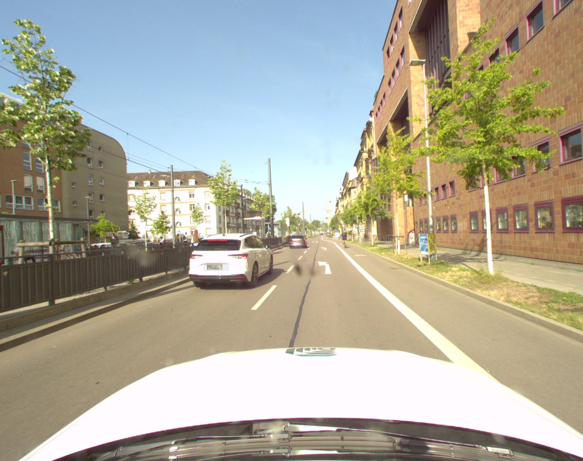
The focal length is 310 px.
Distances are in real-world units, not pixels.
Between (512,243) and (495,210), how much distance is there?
1.70 meters

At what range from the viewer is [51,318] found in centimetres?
571

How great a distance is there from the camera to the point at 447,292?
295 inches

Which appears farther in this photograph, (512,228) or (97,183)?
(97,183)

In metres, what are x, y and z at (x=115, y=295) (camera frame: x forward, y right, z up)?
(7.53, -4.18, -1.53)

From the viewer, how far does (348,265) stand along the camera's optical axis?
14428 millimetres

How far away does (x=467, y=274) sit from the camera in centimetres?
918

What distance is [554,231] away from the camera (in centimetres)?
920

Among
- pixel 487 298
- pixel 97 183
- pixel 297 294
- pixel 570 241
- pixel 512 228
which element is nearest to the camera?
pixel 487 298

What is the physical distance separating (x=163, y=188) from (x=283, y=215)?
4354 cm

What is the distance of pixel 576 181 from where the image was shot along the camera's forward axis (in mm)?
8254

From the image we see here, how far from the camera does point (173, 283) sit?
9419mm

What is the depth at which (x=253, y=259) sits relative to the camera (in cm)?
881

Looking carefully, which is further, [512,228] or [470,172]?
[512,228]

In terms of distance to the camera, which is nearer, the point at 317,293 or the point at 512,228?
the point at 317,293

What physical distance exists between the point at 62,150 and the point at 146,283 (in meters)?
3.85

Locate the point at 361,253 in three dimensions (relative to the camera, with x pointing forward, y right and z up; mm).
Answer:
(21752, 5071, -1654)

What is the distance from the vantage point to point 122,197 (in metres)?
57.1

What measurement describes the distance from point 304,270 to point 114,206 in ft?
173

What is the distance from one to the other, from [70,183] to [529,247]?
5435 cm

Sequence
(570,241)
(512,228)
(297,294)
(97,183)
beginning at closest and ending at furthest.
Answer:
(297,294)
(570,241)
(512,228)
(97,183)

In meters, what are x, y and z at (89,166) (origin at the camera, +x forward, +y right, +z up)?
(50.12, -31.86, 9.91)

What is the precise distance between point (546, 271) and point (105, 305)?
37.6ft
